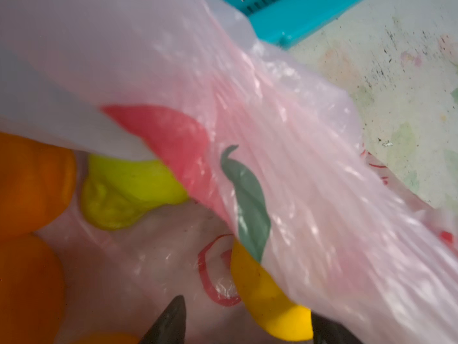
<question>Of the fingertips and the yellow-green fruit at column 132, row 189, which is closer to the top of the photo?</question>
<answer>the yellow-green fruit at column 132, row 189</answer>
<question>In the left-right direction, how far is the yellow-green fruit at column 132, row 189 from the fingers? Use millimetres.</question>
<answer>56 mm left</answer>
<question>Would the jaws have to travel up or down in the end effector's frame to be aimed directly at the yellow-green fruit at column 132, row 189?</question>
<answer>up</answer>
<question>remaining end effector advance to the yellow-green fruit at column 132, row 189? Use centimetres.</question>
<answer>about 3.5 cm</answer>
